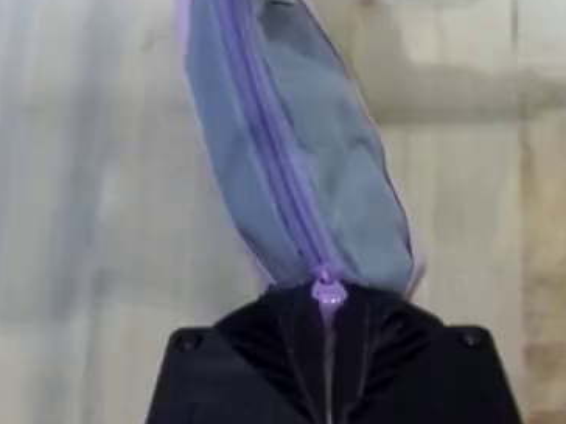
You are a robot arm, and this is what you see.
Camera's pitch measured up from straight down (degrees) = 17
